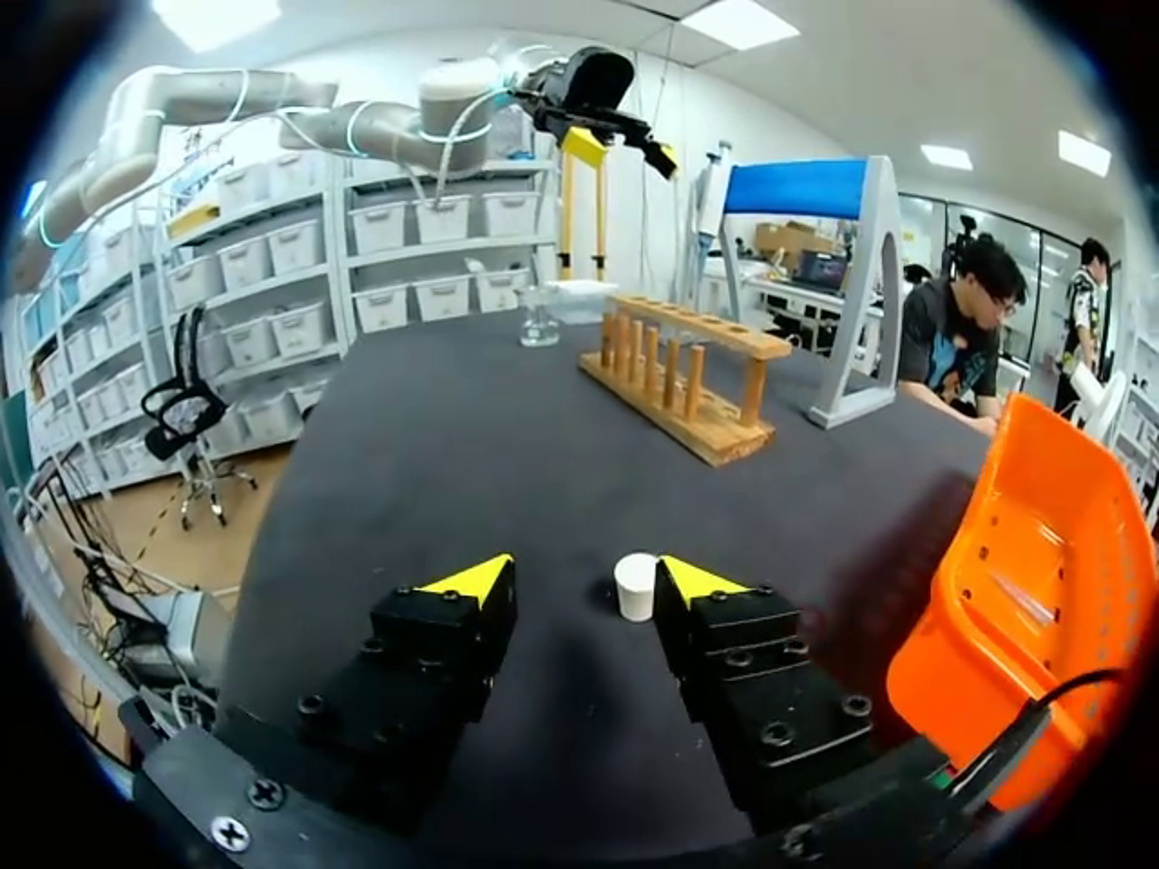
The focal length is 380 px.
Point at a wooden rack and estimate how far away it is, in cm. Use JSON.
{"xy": [718, 429], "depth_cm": 27.9}
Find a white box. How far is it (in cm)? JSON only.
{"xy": [296, 245], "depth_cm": 131.0}
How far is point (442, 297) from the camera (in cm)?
173.8
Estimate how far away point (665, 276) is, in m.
2.819
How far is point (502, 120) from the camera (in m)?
1.854
